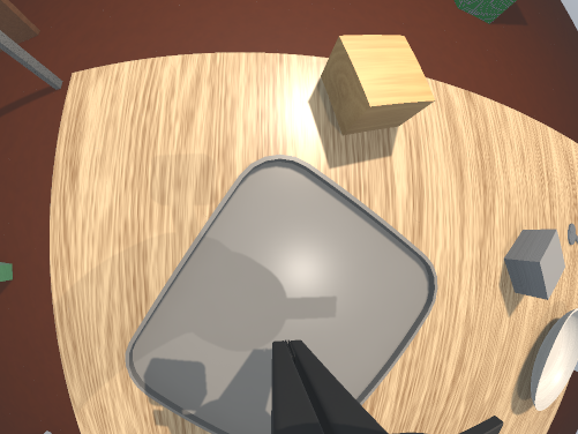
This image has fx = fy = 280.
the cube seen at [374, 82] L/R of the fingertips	right
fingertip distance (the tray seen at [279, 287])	48 millimeters
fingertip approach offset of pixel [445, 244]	40 millimeters
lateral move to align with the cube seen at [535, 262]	right by 222 millimeters
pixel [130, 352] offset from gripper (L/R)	left by 107 millimeters
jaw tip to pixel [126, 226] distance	135 millimeters
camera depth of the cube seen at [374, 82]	134 millimeters
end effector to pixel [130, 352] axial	37 millimeters
